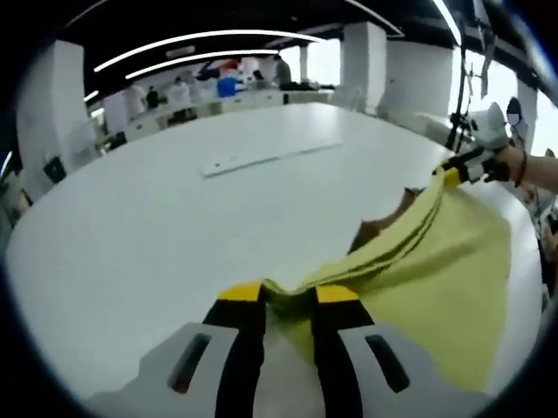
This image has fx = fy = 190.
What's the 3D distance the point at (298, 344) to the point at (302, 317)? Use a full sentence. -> The vector from the point at (298, 344) to the point at (302, 317) has a length of 20 mm.
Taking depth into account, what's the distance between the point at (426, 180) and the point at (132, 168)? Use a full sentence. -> The point at (426, 180) and the point at (132, 168) are 648 mm apart.
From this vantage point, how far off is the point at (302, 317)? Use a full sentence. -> The z-distance from the camera to the point at (302, 317) is 107 mm.
